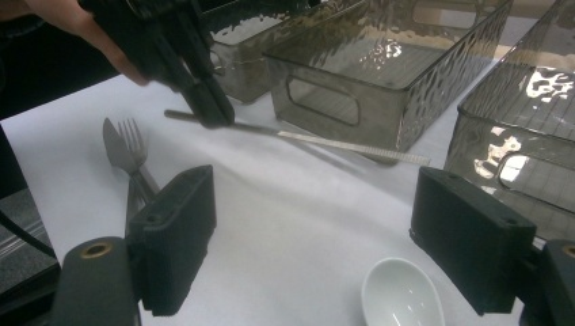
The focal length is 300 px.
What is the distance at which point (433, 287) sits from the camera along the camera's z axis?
0.537 ft

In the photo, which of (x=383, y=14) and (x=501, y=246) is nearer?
(x=501, y=246)

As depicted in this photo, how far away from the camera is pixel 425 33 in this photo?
0.421 m

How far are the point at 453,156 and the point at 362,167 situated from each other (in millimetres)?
78

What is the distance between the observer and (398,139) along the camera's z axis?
0.240m

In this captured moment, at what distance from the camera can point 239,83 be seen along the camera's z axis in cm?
35.6

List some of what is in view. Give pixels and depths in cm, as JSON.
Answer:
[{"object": "white ceramic spoon", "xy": [399, 296], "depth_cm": 16.9}]

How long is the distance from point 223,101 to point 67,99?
35.5cm

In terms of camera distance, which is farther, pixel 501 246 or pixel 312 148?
pixel 312 148

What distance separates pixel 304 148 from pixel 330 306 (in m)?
0.153

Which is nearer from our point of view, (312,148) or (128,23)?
(128,23)

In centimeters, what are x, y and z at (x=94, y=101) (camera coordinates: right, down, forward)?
(-28.8, -9.2, 43.7)

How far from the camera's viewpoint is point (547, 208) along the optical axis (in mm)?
178

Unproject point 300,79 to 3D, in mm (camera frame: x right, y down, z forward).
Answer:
(12, -77, 274)

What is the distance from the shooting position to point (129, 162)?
11.83 inches

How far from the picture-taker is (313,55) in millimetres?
351

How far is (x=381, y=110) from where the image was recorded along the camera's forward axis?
0.228 meters

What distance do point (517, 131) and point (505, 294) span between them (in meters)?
0.135
